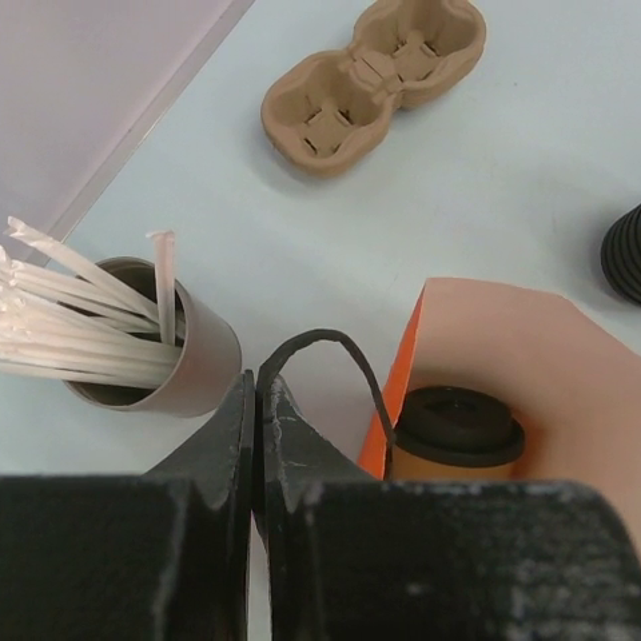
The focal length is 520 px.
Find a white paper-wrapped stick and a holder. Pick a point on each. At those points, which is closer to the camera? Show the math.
White paper-wrapped stick: at (39, 241), depth ~ 33.9 cm
Holder: at (327, 110), depth ~ 51.0 cm
Depths: 33.9 < 51.0
Closer: white paper-wrapped stick
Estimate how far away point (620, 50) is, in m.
0.497
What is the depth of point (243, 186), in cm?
53.4
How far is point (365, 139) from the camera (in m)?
0.456
